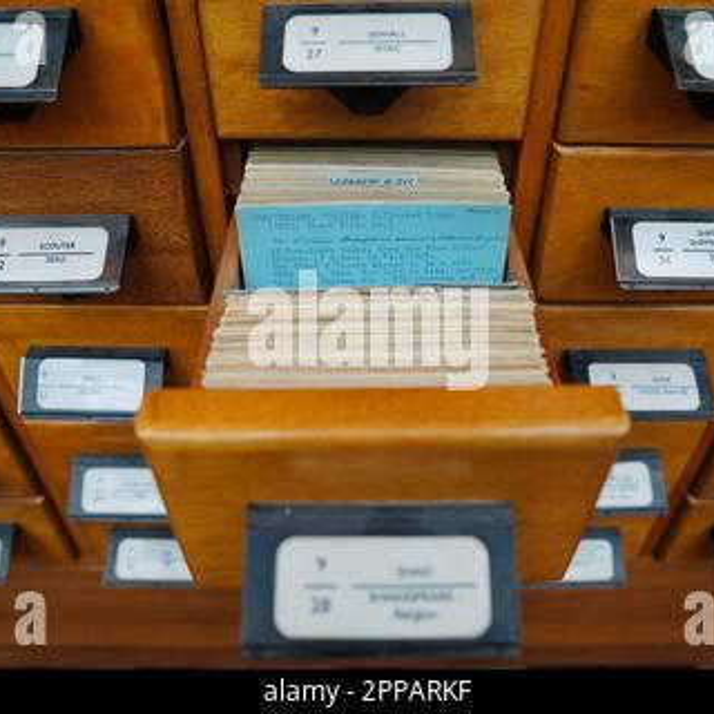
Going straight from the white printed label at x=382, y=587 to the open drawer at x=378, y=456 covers 5 cm.
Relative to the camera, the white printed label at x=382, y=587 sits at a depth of 40 cm.
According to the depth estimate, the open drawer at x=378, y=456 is 38 cm from the camera.
